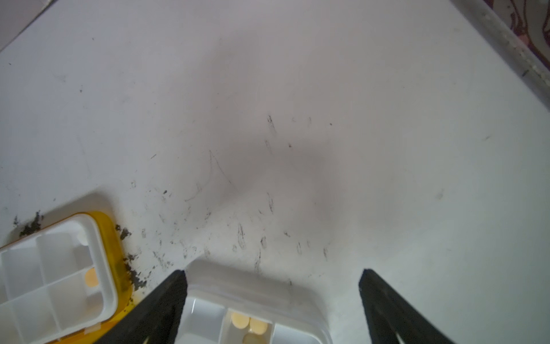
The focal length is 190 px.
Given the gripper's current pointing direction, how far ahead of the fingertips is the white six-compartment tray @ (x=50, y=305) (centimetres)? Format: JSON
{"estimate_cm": 1.0}
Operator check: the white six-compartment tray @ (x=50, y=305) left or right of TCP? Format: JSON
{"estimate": "left"}
